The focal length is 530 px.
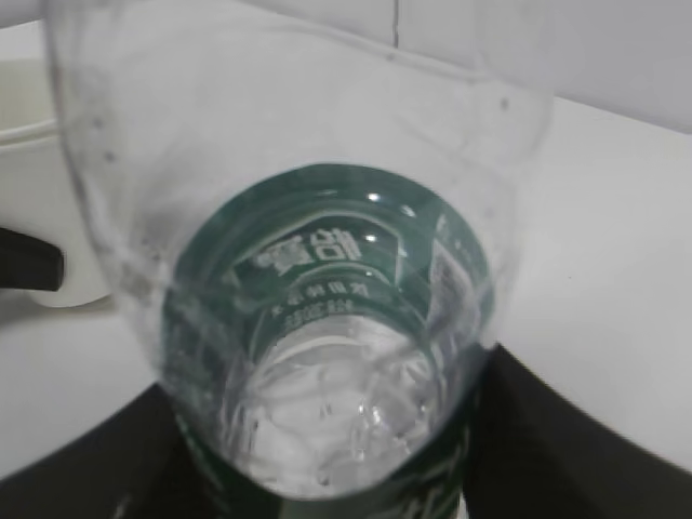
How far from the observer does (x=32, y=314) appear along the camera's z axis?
24.1cm

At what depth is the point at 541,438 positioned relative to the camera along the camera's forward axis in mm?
73

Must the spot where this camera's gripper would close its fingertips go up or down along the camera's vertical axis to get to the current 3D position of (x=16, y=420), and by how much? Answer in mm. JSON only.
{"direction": "down", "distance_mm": 41}

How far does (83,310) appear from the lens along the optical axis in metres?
0.241

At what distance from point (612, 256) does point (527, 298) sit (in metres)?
0.053

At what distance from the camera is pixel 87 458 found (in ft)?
0.226

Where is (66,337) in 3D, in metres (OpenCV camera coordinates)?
(-0.120, 0.042, 0.227)

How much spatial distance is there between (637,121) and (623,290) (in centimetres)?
17.8

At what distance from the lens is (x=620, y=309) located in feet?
0.722

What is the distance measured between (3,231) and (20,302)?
56 millimetres

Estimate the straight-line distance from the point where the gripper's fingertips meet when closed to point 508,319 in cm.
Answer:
12.0

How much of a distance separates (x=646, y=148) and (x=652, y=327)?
0.517ft

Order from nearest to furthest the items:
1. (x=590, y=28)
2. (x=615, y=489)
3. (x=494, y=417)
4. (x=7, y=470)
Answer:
1. (x=615, y=489)
2. (x=494, y=417)
3. (x=7, y=470)
4. (x=590, y=28)

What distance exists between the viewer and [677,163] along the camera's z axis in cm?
31.0

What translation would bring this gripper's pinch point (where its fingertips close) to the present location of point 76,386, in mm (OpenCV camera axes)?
(-104, 31, 85)

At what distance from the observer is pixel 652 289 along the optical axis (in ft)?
0.751

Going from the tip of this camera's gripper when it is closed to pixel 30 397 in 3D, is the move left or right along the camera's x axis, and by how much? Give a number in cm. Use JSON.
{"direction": "left", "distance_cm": 11.9}

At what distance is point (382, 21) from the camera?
1.694 feet

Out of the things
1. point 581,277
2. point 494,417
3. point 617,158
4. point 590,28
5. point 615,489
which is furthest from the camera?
point 590,28

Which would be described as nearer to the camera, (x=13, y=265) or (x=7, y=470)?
(x=7, y=470)

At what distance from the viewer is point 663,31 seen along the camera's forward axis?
336 millimetres

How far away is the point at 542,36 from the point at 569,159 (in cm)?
12.8

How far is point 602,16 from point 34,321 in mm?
381

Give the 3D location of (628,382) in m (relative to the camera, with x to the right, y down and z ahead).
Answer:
(0.100, 0.051, 0.192)

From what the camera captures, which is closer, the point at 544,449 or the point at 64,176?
the point at 544,449

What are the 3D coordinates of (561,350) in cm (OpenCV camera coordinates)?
(8.2, 4.3, 20.5)

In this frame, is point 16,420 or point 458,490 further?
point 16,420
